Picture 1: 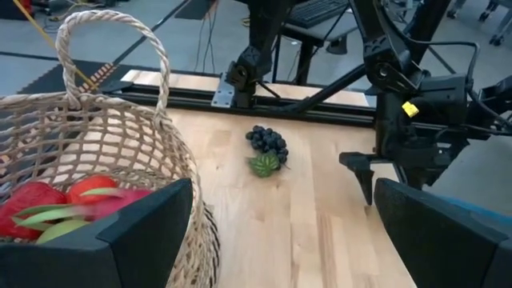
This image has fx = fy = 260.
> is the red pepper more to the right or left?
left
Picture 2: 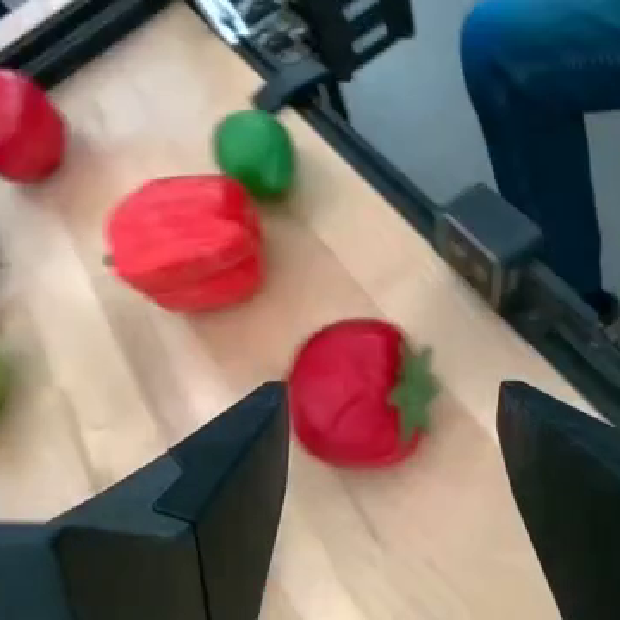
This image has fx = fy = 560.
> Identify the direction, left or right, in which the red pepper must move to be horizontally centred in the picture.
right
